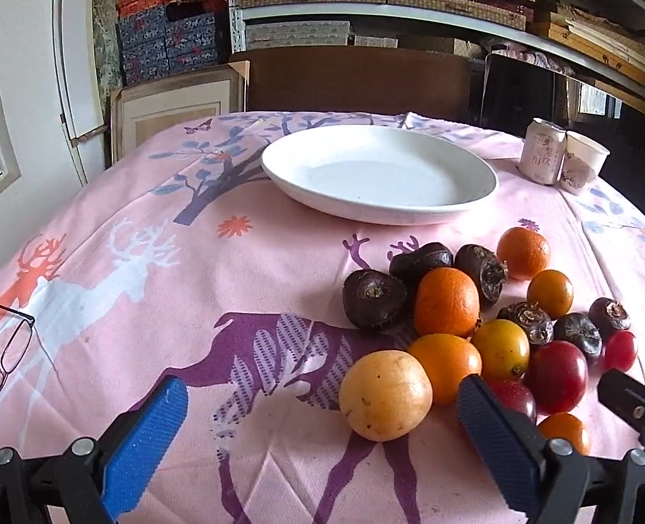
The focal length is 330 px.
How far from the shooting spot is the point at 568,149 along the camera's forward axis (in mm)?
356

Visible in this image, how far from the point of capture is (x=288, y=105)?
112.7 cm

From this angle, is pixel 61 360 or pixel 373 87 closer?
pixel 61 360

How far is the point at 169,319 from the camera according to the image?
7.94 inches

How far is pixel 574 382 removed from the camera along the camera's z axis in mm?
123

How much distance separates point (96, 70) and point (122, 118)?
0.963ft

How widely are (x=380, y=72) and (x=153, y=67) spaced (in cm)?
99.0

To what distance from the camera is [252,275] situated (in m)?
0.24

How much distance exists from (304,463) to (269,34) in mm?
1342

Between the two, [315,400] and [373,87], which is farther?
[373,87]

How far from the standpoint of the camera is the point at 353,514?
11.1 cm

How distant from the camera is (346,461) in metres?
0.13

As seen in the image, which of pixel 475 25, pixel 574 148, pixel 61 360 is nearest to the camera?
pixel 61 360

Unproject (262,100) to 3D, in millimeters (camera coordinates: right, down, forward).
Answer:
(-225, -617, 1125)

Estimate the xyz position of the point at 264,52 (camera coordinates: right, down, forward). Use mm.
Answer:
(-214, -795, 1042)

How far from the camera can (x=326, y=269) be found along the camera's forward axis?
0.789ft

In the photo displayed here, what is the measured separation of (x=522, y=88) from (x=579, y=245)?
94.5cm

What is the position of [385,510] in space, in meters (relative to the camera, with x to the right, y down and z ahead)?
(0.028, 0.109, 0.111)

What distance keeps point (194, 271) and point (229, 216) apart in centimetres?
8.1

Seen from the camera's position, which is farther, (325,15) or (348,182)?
(325,15)

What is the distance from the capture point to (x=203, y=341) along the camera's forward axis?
0.19 meters

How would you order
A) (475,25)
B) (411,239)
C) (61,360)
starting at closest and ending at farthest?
(61,360), (411,239), (475,25)

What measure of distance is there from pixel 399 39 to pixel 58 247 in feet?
4.51
